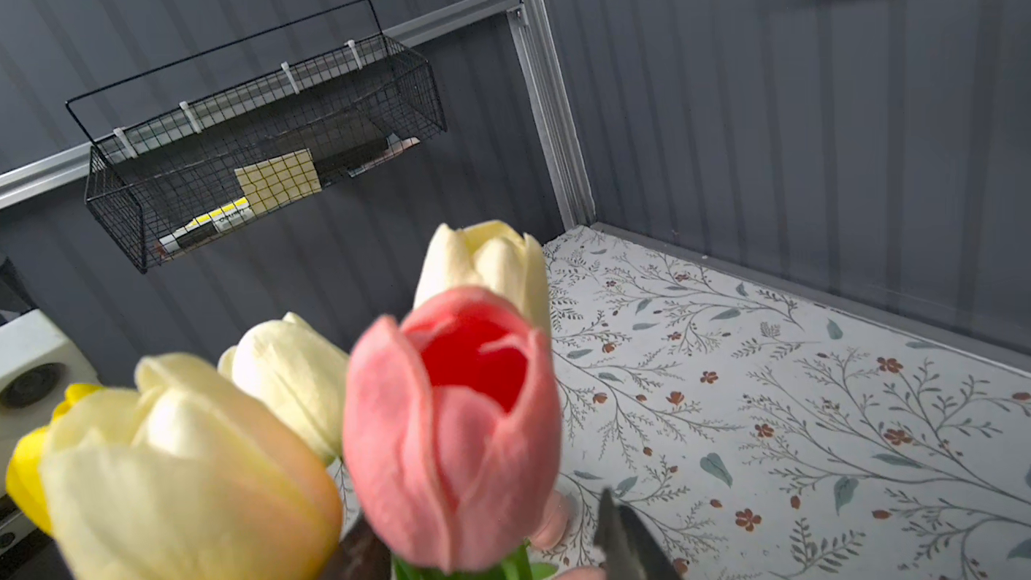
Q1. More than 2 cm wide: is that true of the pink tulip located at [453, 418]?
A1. Yes.

